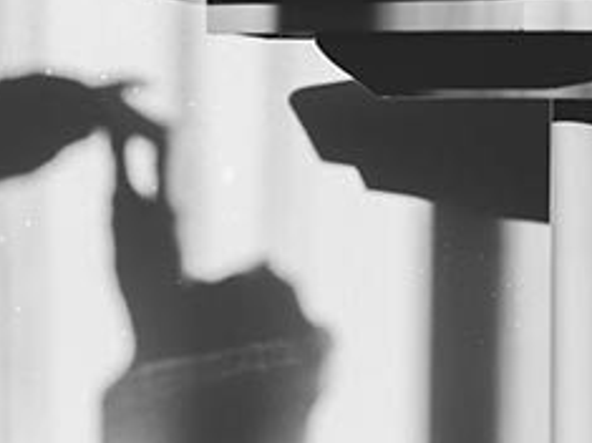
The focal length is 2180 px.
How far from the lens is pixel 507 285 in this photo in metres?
3.14

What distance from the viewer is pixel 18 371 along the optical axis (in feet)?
10.3

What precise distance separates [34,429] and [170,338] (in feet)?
0.77

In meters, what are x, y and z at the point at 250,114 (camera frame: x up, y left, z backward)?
(0.15, 0.07, -3.12)

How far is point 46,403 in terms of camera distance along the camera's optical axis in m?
3.15

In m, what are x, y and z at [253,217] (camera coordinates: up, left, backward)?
(0.01, 0.06, -3.13)

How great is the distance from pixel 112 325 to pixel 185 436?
0.63ft

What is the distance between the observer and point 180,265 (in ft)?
10.3

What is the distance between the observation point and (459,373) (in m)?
3.14

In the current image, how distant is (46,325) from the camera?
314 cm

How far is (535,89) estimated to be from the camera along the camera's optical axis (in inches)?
85.1

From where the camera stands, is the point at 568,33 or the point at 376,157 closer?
the point at 568,33

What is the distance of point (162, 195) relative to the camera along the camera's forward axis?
3.13 metres

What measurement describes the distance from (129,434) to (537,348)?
602mm

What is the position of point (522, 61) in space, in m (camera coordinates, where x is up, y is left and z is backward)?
(0.16, -0.23, -2.17)

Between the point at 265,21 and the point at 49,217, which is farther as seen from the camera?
the point at 49,217

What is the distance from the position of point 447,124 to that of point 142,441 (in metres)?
0.64

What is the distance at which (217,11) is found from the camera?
7.15 ft

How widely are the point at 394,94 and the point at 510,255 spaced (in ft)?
3.07

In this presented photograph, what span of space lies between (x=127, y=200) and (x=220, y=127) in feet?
0.56

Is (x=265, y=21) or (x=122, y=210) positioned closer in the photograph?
(x=265, y=21)
